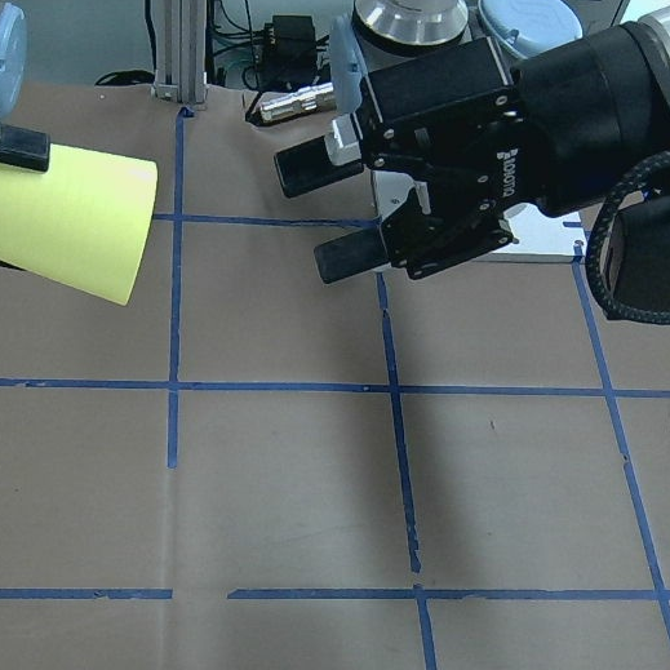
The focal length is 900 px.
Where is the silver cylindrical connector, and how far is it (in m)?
(278, 109), 1.166 m
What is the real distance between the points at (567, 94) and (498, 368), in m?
0.620
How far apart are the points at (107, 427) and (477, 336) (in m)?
0.433
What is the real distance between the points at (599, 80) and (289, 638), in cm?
56.5
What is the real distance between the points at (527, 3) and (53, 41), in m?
1.668
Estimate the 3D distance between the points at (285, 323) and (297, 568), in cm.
30.5
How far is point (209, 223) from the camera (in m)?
1.089
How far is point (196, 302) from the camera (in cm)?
103.0
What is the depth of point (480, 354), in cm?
100.9
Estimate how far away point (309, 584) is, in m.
0.860
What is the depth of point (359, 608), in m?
0.855
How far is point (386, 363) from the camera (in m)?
0.998
